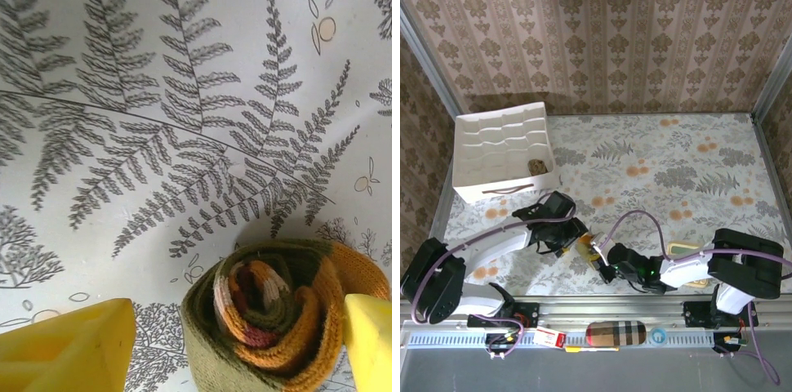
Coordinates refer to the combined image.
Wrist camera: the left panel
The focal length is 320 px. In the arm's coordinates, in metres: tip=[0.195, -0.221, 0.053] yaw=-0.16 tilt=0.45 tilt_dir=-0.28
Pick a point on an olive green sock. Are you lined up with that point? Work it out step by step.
Olive green sock: at (283, 327)
Where the gripper would land: (225, 290)
Gap right in the image: about 0.013 m
Gap up in the image: about -0.009 m
Image right, in the arm's axes = (cos(yaw), sin(yaw)) = (cos(-0.16), sin(-0.16)) = (0.987, -0.159)
Image up, in the arm's axes = (-sin(yaw), cos(yaw)) = (0.159, 0.987)
Move = gap right * image right + gap up * image up = 0.013 * (0.987, -0.159) + (-0.009) * (0.159, 0.987) = (0.011, -0.011) m
New position = tip + move = (0.195, -0.221) + (0.011, -0.011) = (0.206, -0.232) m
Length of the move = sqrt(0.011^2 + (-0.011)^2) = 0.016 m
Lined up (within 0.02 m)? 0.016 < 0.02, so yes
